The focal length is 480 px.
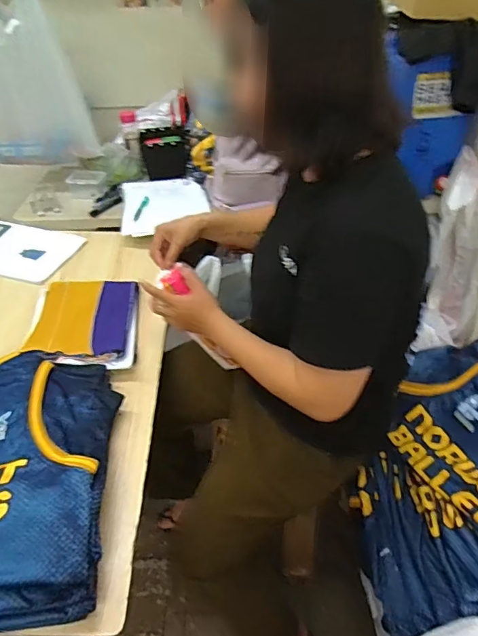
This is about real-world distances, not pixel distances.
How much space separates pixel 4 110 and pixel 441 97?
1106 mm

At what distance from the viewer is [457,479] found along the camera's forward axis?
2.648 ft

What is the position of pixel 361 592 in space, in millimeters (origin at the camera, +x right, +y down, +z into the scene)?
(303, 681, 1179)

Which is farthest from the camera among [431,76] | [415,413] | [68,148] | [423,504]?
[68,148]

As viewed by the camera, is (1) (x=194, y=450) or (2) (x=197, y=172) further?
(2) (x=197, y=172)

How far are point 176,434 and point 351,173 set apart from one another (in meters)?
0.81

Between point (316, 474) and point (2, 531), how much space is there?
496mm

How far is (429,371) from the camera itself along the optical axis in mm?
1023

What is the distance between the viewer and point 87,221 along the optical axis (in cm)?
140.9

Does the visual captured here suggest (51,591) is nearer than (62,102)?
Yes

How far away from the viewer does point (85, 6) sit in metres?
1.45

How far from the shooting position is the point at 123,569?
0.65 meters

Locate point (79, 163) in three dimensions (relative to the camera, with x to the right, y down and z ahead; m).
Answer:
(-0.476, -0.460, 1.421)

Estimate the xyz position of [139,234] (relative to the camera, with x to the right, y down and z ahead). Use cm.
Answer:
(-26.1, -21.8, 125.3)

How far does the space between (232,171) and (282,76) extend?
0.70m

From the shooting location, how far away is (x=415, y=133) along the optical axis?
3.837 ft

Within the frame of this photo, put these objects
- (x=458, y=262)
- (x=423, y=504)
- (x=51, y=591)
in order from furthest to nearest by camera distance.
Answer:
(x=458, y=262) > (x=423, y=504) > (x=51, y=591)

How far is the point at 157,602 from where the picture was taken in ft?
4.11

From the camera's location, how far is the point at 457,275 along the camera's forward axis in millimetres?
1222

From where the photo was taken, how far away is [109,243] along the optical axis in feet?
4.18

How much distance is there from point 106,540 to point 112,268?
704 millimetres

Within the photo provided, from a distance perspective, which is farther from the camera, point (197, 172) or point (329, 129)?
point (197, 172)

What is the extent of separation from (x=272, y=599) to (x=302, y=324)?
2.678 feet
